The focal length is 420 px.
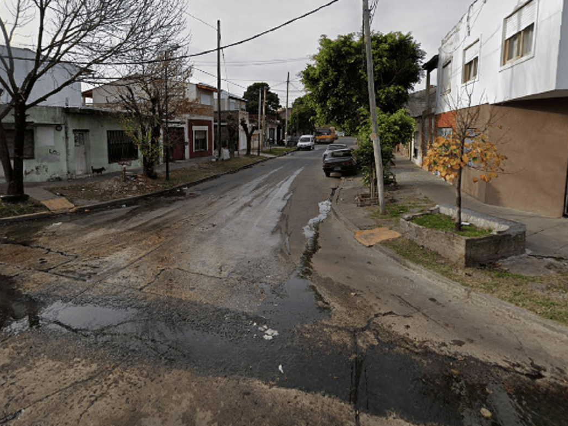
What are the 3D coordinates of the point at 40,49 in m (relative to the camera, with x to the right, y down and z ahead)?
(-7.13, -4.79, 12.03)

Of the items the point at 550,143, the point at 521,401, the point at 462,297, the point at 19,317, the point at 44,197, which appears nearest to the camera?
the point at 521,401

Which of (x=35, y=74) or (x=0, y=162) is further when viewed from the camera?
(x=0, y=162)

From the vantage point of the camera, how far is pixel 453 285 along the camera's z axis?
21.6 ft

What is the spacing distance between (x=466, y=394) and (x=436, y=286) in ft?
9.76

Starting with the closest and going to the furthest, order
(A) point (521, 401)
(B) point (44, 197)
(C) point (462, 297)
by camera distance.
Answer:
1. (A) point (521, 401)
2. (C) point (462, 297)
3. (B) point (44, 197)

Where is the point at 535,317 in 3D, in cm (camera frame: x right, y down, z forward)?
(315, 131, 551)

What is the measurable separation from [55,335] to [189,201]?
32.8ft

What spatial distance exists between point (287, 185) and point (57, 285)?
13.2 meters

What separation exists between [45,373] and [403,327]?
154 inches

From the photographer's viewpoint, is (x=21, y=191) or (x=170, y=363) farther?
(x=21, y=191)

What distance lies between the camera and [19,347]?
4372mm

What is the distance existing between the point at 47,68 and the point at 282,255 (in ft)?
30.0

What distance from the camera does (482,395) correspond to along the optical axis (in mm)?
3882

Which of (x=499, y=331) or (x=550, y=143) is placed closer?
(x=499, y=331)

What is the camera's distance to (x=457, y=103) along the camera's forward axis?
1621 centimetres

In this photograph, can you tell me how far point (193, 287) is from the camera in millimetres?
6285

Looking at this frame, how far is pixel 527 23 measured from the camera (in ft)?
35.0

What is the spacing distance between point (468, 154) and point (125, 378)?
683 cm

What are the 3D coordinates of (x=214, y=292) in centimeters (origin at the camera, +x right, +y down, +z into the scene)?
(-101, 115, 609)

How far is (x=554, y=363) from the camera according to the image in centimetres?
452

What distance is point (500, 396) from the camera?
389 centimetres

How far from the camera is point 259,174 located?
2333cm
